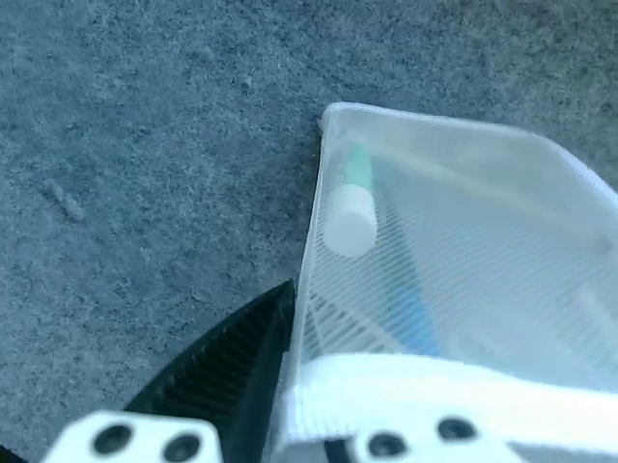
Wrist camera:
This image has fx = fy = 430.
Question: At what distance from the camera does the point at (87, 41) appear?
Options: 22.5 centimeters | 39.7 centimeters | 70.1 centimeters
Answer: 22.5 centimeters

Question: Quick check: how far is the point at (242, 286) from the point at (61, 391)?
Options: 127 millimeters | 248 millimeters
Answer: 127 millimeters

